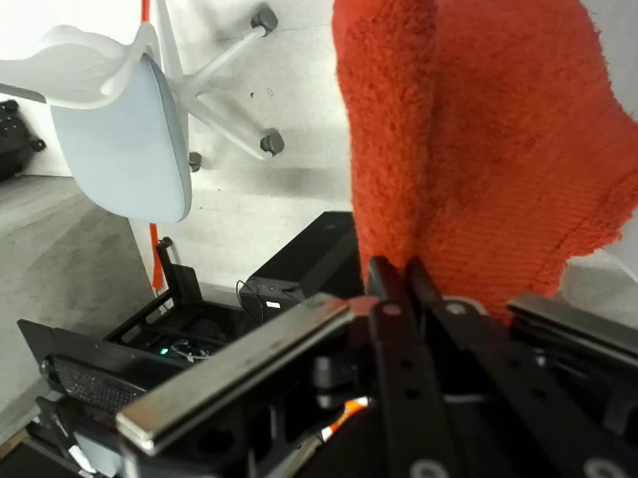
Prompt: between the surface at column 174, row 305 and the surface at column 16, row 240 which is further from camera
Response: The surface at column 174, row 305 is the more distant one.

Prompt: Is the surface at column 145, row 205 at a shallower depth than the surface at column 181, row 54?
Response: yes

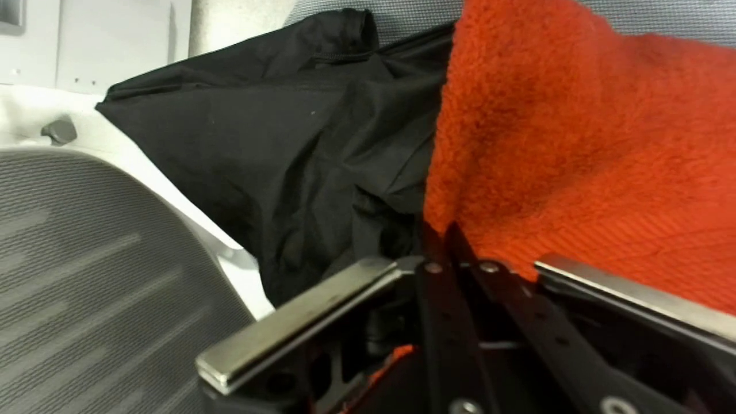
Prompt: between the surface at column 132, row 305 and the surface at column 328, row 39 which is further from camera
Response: The surface at column 328, row 39 is the more distant one.

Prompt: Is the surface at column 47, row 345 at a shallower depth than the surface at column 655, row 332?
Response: no

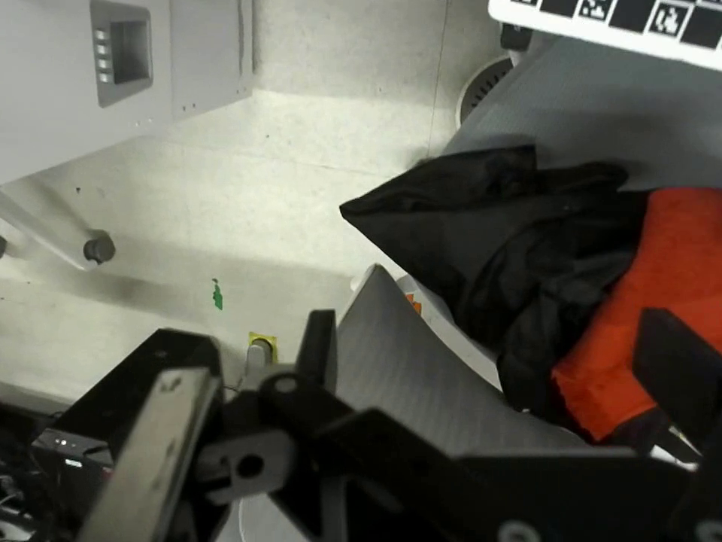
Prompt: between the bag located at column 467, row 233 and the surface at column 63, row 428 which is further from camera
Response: The surface at column 63, row 428 is the more distant one.

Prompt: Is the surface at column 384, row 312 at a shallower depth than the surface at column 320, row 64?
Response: yes

